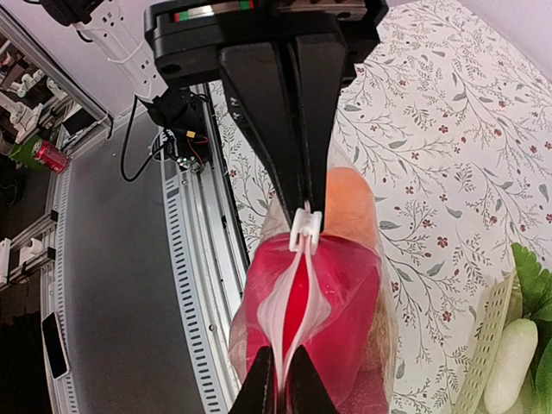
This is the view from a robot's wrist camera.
the leafy green vegetable at (526, 262) left/right of gripper:
Right.
the leafy green vegetable at (526, 262) distance along gripper axis:
0.127 m.
